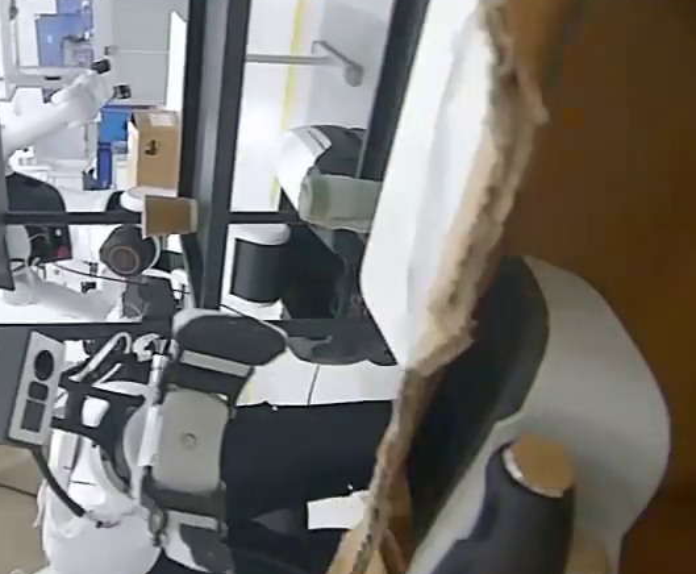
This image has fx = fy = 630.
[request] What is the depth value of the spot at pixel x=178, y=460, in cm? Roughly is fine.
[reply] Maybe 34 centimetres.
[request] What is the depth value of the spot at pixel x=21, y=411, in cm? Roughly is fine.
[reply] Maybe 33 centimetres.
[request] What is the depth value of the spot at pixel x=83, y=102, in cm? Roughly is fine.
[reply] Maybe 140 centimetres.
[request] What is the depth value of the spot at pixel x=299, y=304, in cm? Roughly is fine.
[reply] Maybe 149 centimetres.
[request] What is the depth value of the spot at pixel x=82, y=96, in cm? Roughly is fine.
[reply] Maybe 140 centimetres.
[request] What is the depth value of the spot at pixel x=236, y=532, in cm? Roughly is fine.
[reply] Maybe 87 centimetres.
